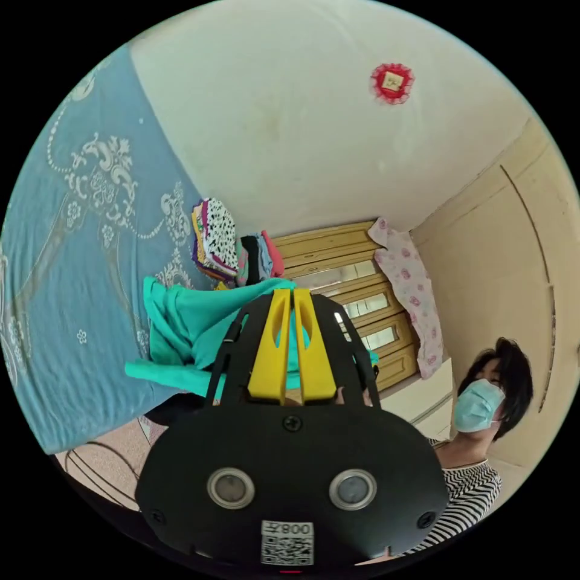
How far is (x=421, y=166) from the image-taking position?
1.327m

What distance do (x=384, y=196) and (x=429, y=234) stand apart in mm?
1820

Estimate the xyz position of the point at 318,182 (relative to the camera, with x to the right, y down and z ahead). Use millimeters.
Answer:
(271, -1206, 1574)

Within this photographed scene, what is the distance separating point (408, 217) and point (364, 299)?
205.3 centimetres

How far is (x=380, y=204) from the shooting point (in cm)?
217.5

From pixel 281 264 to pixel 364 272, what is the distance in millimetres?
1382

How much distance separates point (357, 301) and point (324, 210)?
1406 mm

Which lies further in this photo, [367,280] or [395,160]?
[367,280]

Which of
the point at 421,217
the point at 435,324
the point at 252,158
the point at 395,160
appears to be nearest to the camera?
the point at 252,158

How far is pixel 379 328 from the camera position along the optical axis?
2414 mm

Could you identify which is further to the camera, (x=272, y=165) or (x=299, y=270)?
(x=299, y=270)

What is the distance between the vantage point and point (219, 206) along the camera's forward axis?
1171mm

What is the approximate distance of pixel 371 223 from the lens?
8.453ft

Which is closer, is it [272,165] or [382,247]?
[272,165]

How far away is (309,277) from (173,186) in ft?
6.523

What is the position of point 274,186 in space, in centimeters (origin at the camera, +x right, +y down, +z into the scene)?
(-18.3, -110.2, 150.5)

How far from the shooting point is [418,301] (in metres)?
2.360

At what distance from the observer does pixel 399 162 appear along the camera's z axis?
4.262 ft

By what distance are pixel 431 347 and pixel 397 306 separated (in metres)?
1.007

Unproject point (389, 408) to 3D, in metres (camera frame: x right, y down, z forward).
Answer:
(1.488, 1.714, 2.008)

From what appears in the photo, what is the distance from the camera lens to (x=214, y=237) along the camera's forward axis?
105.7cm

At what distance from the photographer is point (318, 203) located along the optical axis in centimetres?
196.5

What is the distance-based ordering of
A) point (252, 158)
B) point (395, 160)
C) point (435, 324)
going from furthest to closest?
point (435, 324), point (395, 160), point (252, 158)
